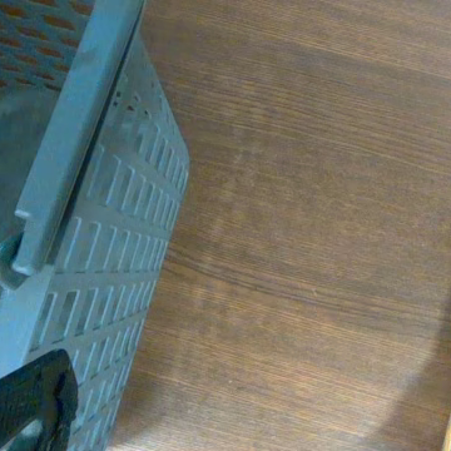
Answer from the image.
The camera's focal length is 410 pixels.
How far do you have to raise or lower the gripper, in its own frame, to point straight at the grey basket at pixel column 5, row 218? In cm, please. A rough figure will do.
Down: 10 cm.
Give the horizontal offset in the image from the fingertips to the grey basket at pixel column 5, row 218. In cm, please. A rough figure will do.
Left: 28 cm.
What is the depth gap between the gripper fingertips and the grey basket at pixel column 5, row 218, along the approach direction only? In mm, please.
Around 300 mm.
